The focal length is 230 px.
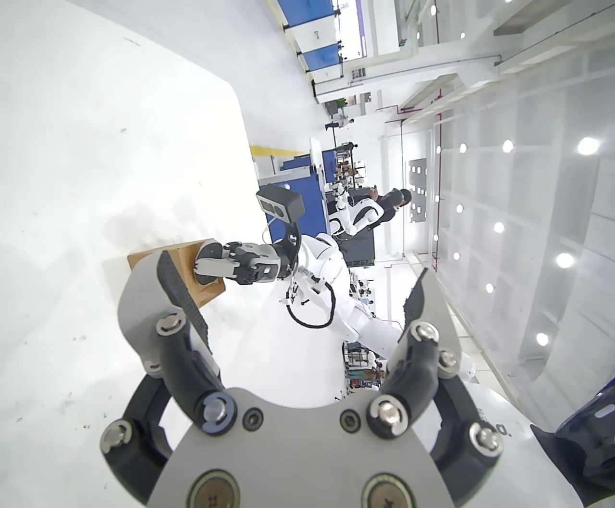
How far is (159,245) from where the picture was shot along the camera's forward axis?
1.106ft

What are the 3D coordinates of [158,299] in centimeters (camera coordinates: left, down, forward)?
(4.9, 1.4, 7.8)

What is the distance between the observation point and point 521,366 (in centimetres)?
539.9

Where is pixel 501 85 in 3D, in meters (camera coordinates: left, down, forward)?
(-4.825, -4.161, 4.989)

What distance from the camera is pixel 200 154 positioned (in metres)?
0.45

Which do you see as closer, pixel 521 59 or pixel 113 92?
pixel 113 92

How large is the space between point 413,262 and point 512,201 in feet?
9.86

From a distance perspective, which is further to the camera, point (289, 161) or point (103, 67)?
point (289, 161)

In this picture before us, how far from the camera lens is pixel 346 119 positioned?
6.87 m

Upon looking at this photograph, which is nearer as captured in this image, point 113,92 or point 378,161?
point 113,92

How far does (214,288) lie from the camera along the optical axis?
0.34m

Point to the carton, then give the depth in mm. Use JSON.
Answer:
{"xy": [182, 254], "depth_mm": 274}

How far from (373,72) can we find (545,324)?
7.32 metres

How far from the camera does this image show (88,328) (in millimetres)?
232

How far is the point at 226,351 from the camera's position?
477mm

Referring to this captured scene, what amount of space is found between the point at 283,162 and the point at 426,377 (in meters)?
3.58

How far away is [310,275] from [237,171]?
37.5 cm

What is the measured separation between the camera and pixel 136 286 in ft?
0.26
